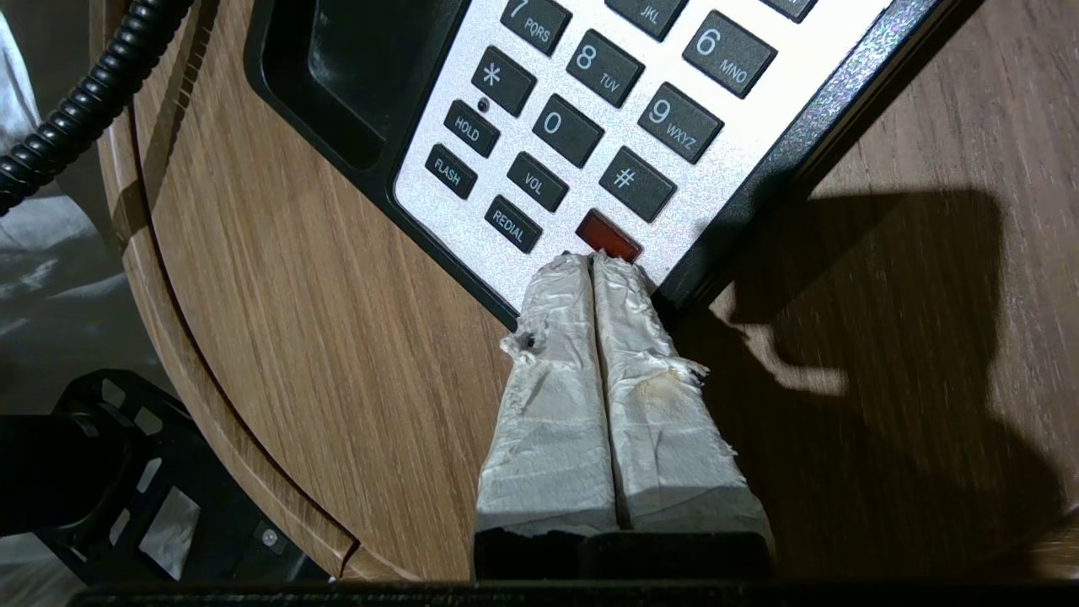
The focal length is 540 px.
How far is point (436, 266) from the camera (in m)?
0.174
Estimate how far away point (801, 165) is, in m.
0.097
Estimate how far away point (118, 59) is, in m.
0.189
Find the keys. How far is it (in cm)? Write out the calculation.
Pixel: (582, 126)
Endpoints: (542, 112), (593, 150)
Size in pixels = √((593 - 542)² + (150 - 112)²) = 64 px
Actual size ≈ 1.4 cm
Distance = focal length · actual size / size in pixels = 540 · 1.4 / 64 = 11.8 cm
